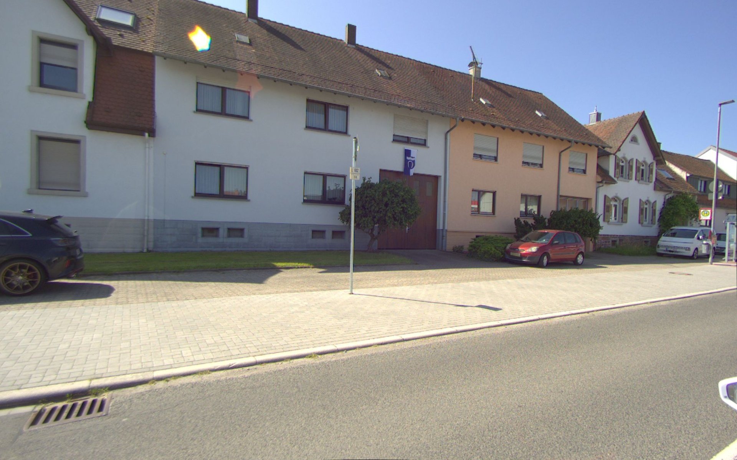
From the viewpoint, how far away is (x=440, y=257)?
15.6 metres

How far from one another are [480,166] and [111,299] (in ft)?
58.8

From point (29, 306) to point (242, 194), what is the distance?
959cm

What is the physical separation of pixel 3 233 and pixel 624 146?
3174 cm

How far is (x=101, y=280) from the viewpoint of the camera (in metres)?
8.13

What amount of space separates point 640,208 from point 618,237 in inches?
136

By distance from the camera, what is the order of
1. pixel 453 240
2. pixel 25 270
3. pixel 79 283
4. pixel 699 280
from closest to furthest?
pixel 25 270, pixel 79 283, pixel 699 280, pixel 453 240

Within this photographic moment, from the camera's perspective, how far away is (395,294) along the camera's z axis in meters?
7.93

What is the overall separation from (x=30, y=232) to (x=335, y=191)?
11.5m

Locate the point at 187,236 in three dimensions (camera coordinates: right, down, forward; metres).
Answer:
(-6.82, 0.13, 14.05)

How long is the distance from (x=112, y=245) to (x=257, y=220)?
493 centimetres

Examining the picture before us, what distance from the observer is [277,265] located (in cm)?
1128

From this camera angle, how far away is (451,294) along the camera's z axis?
26.9ft

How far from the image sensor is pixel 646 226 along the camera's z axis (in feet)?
91.8

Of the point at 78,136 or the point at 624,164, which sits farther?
the point at 624,164

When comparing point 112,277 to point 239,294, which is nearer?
point 239,294

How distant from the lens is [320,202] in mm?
16407

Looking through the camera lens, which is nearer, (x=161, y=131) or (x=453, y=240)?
(x=161, y=131)

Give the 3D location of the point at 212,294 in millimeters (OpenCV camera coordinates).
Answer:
(-2995, 1125, 7099)

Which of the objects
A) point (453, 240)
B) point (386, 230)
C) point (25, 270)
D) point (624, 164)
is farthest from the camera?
point (624, 164)

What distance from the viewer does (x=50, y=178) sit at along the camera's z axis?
12331 millimetres

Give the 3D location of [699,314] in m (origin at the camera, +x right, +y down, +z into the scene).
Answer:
(6.20, 1.49, 7.13)

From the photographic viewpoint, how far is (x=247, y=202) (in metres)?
15.0
